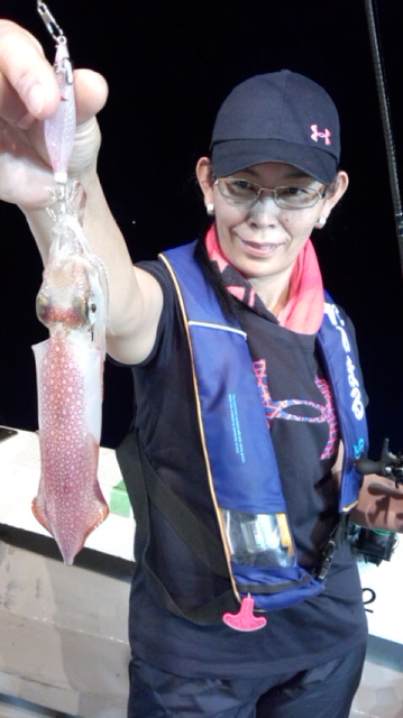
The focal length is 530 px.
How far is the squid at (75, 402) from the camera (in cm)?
25.5
